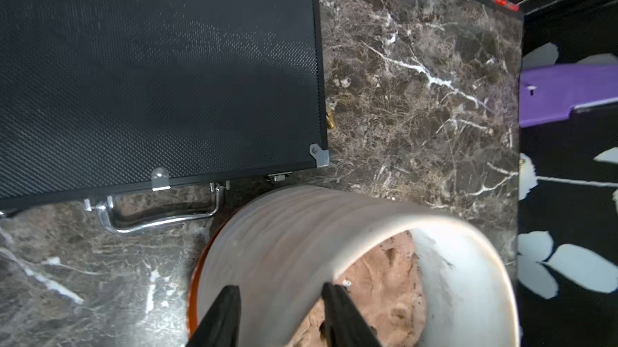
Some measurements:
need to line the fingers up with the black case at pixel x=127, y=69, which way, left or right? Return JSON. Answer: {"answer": "left"}
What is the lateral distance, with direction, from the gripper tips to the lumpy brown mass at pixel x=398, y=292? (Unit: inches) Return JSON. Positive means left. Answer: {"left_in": -3.7}
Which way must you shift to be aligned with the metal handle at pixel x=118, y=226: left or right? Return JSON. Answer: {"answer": "left"}
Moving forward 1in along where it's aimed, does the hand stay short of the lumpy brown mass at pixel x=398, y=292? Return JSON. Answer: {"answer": true}
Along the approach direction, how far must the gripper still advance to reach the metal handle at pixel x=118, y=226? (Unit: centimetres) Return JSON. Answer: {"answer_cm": 10.2}
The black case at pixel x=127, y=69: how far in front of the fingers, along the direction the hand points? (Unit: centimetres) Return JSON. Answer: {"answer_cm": 11.0}
